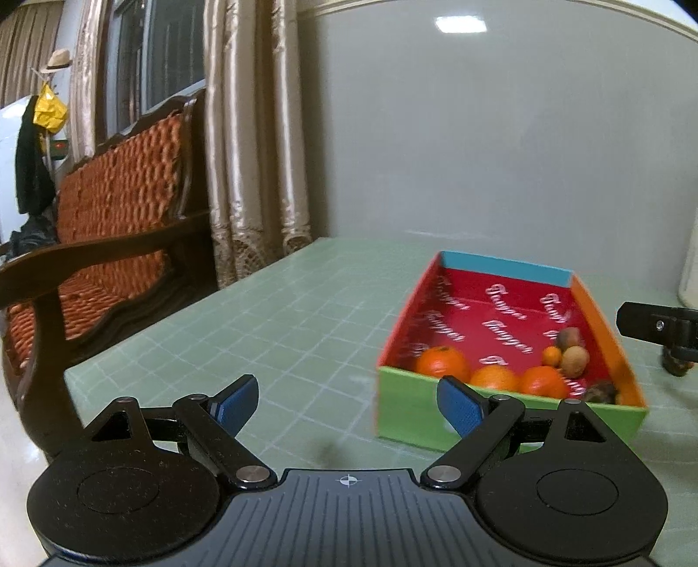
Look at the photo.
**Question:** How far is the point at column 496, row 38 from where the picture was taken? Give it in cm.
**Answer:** 39.4

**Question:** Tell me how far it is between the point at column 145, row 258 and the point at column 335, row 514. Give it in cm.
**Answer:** 86.6

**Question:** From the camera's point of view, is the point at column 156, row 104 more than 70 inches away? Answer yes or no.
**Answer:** no

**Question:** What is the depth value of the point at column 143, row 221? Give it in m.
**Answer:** 0.729

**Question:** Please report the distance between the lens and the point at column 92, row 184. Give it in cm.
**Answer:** 97.1

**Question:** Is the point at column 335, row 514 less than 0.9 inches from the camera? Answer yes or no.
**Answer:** no

